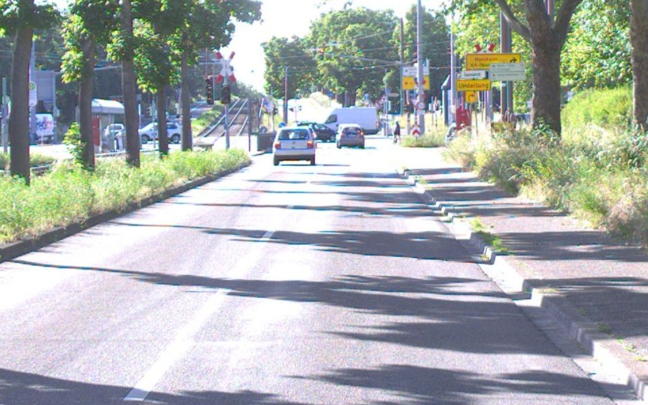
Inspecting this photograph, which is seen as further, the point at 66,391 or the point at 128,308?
the point at 128,308

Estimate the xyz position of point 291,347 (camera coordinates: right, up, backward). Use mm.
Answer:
(-218, -959, -15643)

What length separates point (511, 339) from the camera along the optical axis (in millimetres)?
16282

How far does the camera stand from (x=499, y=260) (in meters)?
25.9

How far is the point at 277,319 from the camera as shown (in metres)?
18.1

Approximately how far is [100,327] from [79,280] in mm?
4975

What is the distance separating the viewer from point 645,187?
102ft

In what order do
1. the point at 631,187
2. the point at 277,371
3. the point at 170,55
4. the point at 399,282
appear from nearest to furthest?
the point at 277,371
the point at 399,282
the point at 631,187
the point at 170,55

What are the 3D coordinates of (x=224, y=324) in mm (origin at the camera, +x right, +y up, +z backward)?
(-737, -898, -17435)

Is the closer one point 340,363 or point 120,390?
point 120,390

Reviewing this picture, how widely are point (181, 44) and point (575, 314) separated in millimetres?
50579

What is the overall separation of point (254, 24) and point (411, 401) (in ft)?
221

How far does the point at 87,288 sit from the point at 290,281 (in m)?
2.05

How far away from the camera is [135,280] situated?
22308mm

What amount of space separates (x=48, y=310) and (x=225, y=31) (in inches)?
2307

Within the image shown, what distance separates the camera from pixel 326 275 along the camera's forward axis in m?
23.4

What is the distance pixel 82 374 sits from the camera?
1412 cm

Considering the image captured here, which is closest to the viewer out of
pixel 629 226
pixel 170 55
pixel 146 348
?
pixel 146 348

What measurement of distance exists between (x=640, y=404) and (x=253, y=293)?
835 cm

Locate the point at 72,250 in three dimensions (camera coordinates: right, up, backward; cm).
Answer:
(-295, -56, -2747)

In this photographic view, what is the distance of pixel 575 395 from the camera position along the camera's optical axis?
1310 cm

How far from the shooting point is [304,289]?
21.2 meters
